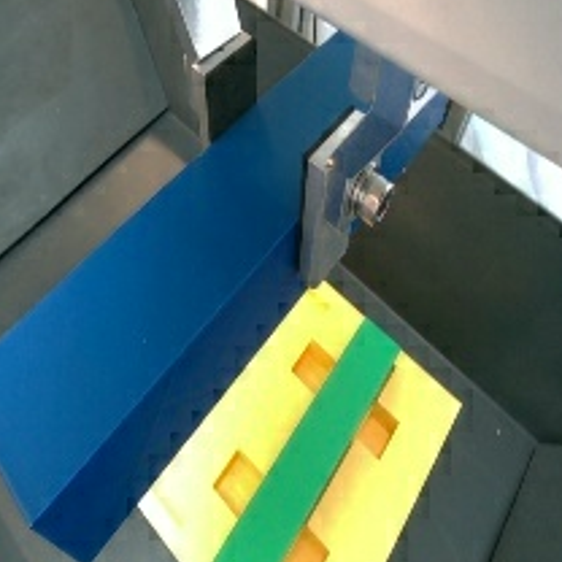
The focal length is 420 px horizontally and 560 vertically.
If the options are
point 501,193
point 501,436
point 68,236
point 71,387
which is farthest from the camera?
point 68,236

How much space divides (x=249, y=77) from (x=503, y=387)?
14.77 inches

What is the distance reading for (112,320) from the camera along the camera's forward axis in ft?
0.38

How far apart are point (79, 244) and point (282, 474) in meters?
0.33

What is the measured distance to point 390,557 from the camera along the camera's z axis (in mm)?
369

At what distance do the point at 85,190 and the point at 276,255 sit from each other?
464mm

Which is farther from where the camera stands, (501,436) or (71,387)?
(501,436)

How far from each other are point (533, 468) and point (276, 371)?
0.811 feet

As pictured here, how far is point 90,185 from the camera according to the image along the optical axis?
0.52 m

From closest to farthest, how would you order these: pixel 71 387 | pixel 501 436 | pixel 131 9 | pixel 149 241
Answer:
1. pixel 71 387
2. pixel 149 241
3. pixel 501 436
4. pixel 131 9

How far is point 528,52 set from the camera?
2.34 inches

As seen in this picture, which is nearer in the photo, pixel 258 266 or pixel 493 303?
pixel 258 266

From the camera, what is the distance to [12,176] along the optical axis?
1.534 feet

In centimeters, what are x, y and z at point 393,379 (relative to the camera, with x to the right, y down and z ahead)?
(9.9, 6.6, 38.2)

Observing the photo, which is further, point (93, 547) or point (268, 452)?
point (268, 452)

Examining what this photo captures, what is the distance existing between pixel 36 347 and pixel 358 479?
0.29m

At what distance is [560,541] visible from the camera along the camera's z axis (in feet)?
1.09

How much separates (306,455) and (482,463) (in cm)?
19.7

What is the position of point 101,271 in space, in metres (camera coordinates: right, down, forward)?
(-0.054, -0.002, 0.124)

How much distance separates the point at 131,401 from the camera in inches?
4.09

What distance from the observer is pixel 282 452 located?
12.60 inches

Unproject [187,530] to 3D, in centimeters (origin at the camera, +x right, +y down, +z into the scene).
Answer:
(-7.2, 14.5, 31.4)

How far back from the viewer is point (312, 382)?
400 mm
